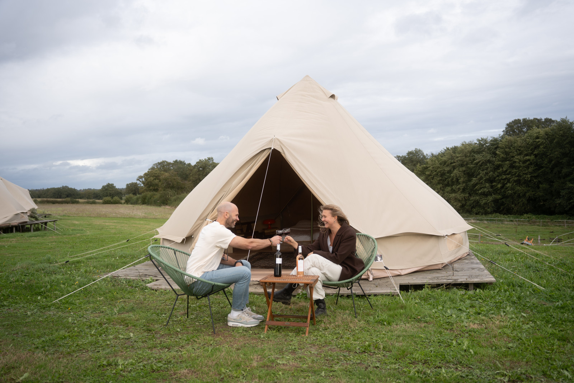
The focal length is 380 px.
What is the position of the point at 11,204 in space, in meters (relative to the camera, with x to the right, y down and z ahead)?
(-10.49, 0.48, 14.48)

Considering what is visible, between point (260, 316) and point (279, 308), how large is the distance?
17.9 inches

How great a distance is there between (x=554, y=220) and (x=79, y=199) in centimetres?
4000

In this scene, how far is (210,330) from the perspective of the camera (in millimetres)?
3617

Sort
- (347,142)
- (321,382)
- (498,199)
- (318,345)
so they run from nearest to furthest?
(321,382) → (318,345) → (347,142) → (498,199)

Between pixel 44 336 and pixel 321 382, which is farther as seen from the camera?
pixel 44 336

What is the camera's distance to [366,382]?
2.54 m

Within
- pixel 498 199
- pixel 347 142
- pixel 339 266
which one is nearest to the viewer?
pixel 339 266

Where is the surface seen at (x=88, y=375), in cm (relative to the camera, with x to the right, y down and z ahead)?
(-139, 129, 267)

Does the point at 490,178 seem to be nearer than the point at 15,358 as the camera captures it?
No

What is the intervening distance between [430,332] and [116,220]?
19.8 m

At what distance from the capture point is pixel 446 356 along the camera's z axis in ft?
9.47

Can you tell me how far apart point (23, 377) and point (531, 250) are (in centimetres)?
888

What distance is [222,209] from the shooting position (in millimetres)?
3746

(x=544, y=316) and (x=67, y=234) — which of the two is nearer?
(x=544, y=316)

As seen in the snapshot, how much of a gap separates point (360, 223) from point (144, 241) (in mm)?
6572

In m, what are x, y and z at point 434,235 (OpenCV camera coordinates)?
(2.14, 0.64, 5.53)

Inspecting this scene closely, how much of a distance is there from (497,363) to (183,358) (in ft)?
7.63

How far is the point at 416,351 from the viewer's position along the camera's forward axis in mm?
2986

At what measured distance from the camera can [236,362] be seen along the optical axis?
2865 mm

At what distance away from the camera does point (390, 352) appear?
3031 mm

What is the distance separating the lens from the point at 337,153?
5973 mm

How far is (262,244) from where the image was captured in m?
3.65
